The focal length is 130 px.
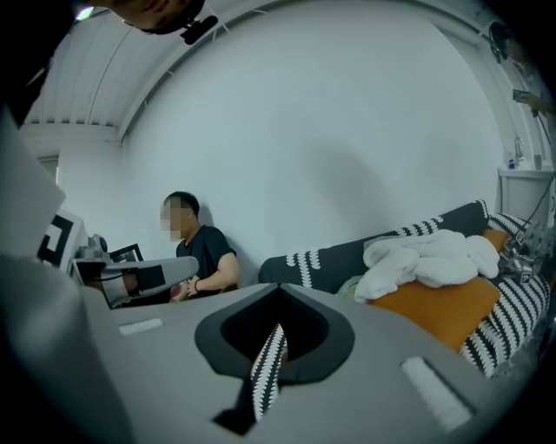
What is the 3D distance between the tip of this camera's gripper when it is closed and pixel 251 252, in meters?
0.707

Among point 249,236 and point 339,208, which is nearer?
point 339,208

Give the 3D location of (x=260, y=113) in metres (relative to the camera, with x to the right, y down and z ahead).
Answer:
(-0.112, -0.577, 0.589)

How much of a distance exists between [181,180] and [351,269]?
1.219 m

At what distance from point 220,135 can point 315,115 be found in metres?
0.552

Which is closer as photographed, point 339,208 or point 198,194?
point 339,208

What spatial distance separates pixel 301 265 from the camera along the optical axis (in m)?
0.645

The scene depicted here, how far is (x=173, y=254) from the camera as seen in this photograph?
40.92 inches

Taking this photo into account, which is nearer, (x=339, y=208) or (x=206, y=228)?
(x=339, y=208)

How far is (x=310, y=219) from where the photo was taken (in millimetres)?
644

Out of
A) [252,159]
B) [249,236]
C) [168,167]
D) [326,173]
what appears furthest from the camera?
[168,167]

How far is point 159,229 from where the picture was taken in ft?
3.413

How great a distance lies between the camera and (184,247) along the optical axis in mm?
671

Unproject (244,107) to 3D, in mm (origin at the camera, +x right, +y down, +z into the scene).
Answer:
(-207, -641, 601)

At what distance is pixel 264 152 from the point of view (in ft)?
2.068

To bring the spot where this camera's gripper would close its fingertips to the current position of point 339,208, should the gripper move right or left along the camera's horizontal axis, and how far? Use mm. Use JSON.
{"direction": "right", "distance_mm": 282}

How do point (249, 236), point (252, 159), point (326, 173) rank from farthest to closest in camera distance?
point (249, 236) > point (252, 159) > point (326, 173)

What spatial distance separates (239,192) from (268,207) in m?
0.193

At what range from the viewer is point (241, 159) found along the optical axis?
0.671m

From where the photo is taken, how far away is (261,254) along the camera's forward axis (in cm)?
76.0

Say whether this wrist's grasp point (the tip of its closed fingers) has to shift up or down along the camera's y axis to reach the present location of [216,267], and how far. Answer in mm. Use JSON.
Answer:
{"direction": "down", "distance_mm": 180}

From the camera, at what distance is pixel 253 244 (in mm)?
761

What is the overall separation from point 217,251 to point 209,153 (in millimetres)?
598

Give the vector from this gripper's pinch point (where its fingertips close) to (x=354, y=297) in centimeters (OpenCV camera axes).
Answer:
(30.7, 26.2, 34.7)

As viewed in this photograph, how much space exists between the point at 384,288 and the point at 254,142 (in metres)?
0.878

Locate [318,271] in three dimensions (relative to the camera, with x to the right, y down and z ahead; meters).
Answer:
(0.181, 0.250, 0.608)

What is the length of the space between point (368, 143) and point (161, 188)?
1.525 metres
